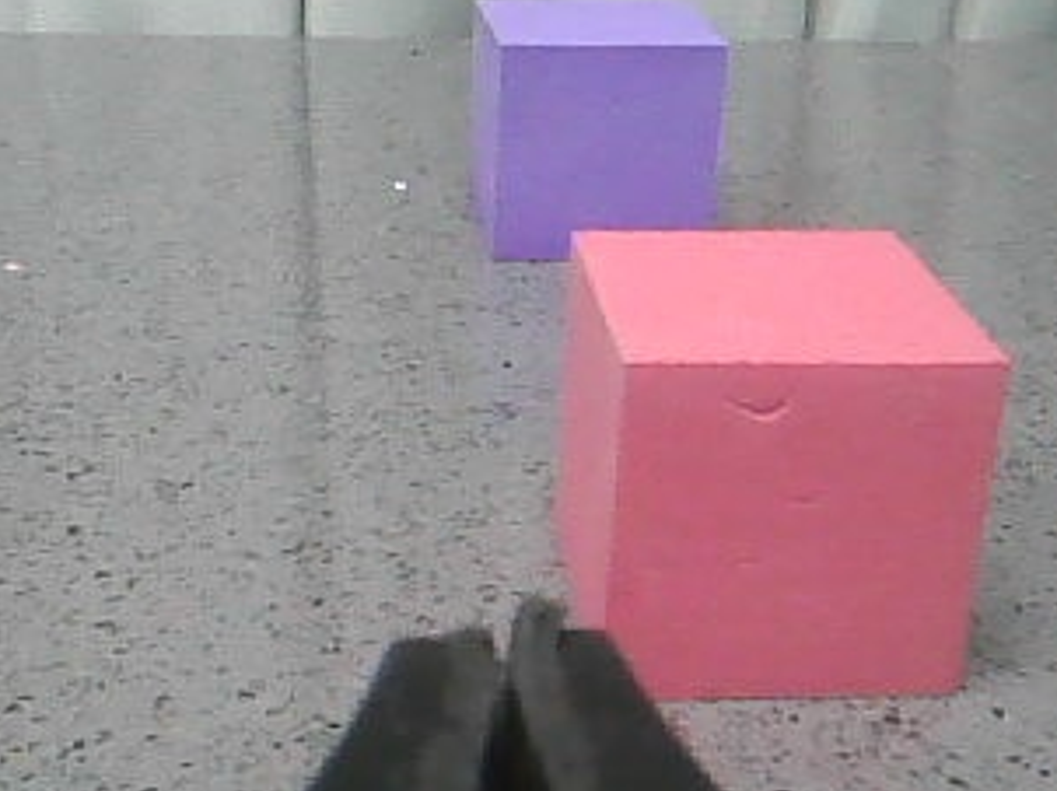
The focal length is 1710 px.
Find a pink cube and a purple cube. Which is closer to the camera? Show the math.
Pink cube: pixel (785, 400), depth ≈ 25.5 cm
Purple cube: pixel (600, 96), depth ≈ 44.6 cm
Depths: 25.5 < 44.6
Closer to the camera: pink cube
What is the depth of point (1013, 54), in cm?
71.8
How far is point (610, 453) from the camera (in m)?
0.265
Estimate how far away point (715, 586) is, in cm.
26.8
